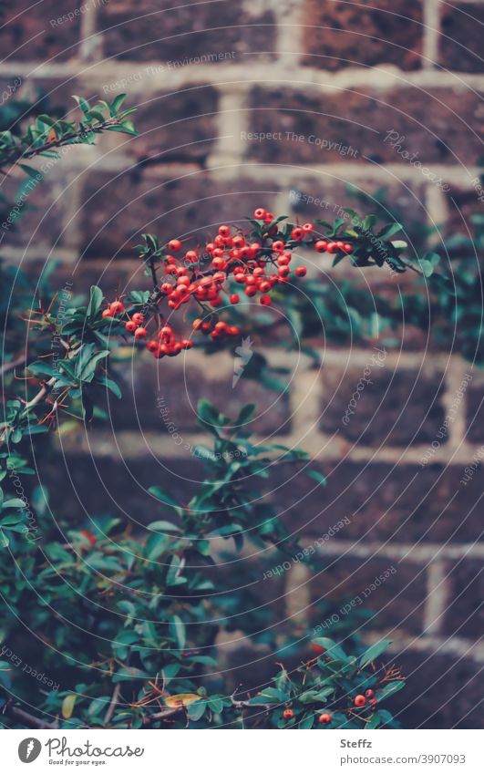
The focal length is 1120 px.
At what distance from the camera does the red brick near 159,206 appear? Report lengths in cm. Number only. 114.3
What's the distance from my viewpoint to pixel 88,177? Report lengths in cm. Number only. 115.2
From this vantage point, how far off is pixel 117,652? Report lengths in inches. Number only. 40.1
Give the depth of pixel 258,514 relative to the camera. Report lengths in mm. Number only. 1065
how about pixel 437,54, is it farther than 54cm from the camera Yes.
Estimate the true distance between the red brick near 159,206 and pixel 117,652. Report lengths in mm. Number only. 443
